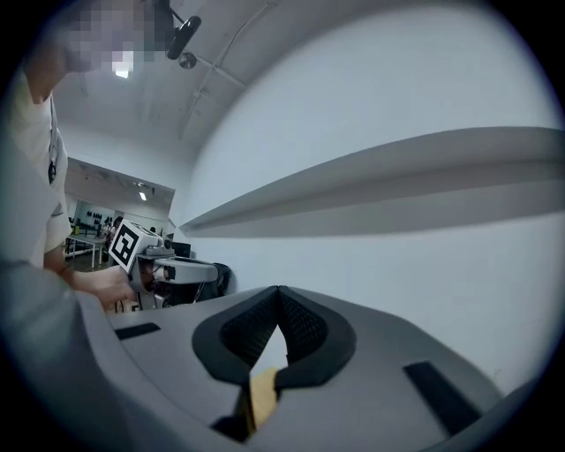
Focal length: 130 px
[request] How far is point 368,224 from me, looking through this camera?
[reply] Approximately 34.9 centimetres
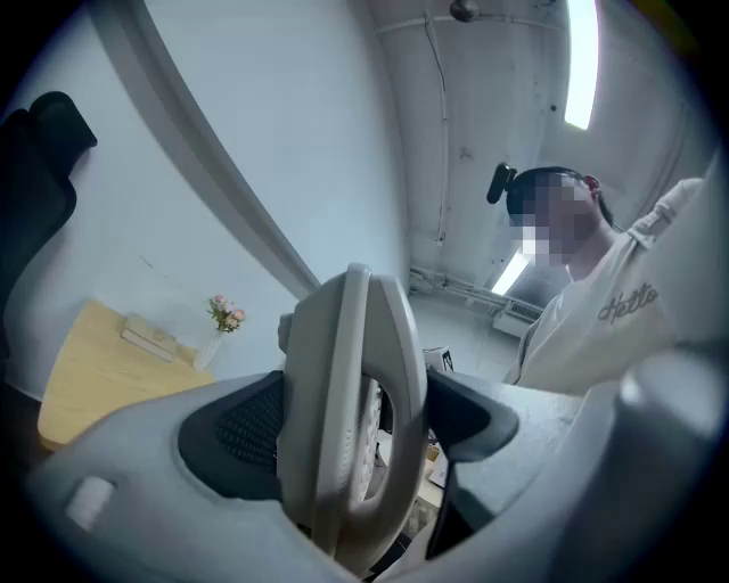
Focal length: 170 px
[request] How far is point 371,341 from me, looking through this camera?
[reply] Approximately 9.6 centimetres
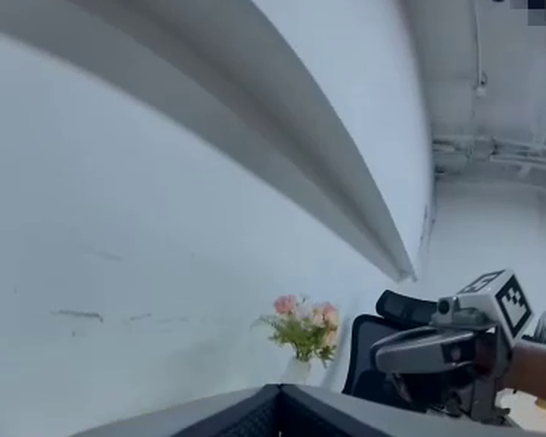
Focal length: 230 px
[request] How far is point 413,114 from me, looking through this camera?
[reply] Approximately 134.4 centimetres
